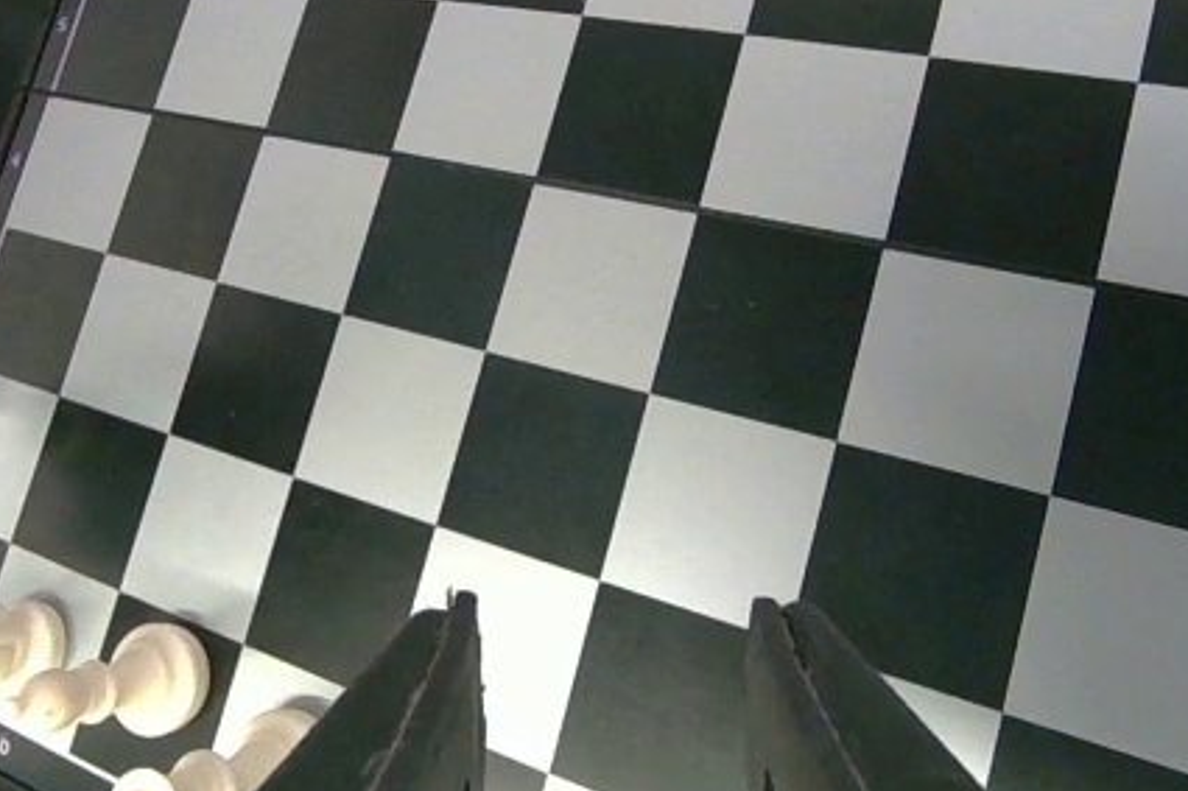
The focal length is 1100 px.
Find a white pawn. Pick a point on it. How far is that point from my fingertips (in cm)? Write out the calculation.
Where the fingertips would meet: pixel (613, 666), depth ~ 9.6 cm
White pawn: pixel (155, 680), depth ~ 19.3 cm
Forward = object depth - fingertip depth = 19.3 - 9.6 = 9.7 cm
Right of the fingertips ~ -7.8 cm
Down from the fingertips ~ 3.7 cm
Distance = sqrt(forward**2 + right**2 + down**2) = sqrt(9.7**2 + (-7.8)**2 + 3.7**2) = 13.0 cm
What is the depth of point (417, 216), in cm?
20.6
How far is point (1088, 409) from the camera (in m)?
0.16
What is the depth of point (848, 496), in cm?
16.8
